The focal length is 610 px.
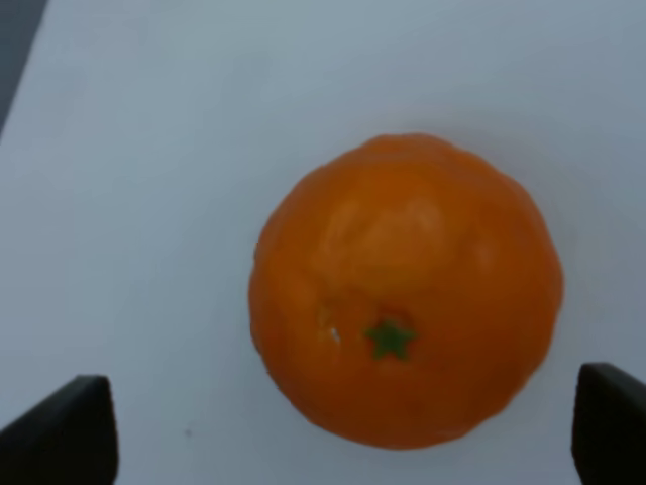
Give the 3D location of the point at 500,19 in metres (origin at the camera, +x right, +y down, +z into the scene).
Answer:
(0.046, -0.058, 0.157)

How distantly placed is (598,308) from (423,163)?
3.10 inches

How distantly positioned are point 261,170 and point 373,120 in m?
0.035

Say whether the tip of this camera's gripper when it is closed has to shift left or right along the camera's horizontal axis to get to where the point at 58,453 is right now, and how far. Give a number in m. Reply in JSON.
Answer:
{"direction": "left", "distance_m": 0.046}

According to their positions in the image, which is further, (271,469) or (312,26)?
(271,469)

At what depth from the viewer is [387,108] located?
0.168m

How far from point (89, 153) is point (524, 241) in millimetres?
128

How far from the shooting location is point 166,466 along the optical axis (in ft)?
0.728

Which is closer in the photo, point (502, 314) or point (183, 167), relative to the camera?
point (502, 314)

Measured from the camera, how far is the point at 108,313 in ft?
0.667

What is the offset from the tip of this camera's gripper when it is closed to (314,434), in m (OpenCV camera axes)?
(-0.007, 0.034, 0.090)

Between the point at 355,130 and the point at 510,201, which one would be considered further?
the point at 355,130

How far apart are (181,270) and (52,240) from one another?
43 millimetres

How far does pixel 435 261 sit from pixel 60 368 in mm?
149

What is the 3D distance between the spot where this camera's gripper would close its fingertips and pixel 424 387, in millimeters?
23

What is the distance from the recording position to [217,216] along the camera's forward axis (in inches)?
7.26

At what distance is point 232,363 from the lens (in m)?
0.204

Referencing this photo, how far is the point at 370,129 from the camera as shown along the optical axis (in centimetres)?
17.1

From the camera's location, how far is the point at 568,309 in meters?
0.179

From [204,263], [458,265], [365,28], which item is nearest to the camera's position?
[458,265]

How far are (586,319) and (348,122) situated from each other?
3.53 inches

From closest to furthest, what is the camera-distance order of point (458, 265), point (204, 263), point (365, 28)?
point (458, 265), point (365, 28), point (204, 263)

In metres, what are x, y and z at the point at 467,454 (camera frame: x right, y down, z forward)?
(0.046, 0.065, 0.193)

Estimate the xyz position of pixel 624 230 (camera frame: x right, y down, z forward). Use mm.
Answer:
(83, -4, 168)

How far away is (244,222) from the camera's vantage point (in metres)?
0.184

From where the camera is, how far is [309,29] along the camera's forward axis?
16.4cm

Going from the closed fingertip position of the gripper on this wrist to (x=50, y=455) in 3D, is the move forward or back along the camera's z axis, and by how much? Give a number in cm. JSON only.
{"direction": "back", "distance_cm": 2.4}
